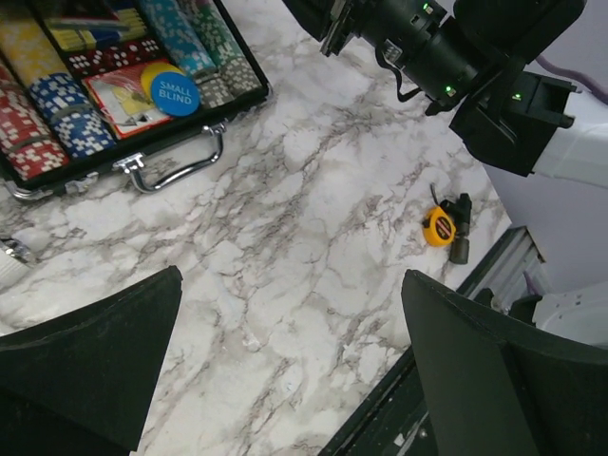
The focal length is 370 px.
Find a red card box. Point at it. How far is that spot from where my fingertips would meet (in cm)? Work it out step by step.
Where the fingertips would meet: pixel (290, 279), depth ≈ 14.9 cm
Red card box: pixel (115, 93), depth ≈ 36.7 cm
Ahead = object depth - fingertip depth = 36.7 - 14.9 = 21.8 cm
Right of the fingertips ≈ -18.4 cm
Down from the fingertips ≈ -15.7 cm
Straight-line distance = √(ahead² + right² + down²) = √(21.8² + (-18.4)² + (-15.7)²) = 32.6 cm
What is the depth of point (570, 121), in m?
0.284
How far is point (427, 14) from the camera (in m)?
0.293
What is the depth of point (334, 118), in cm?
56.1
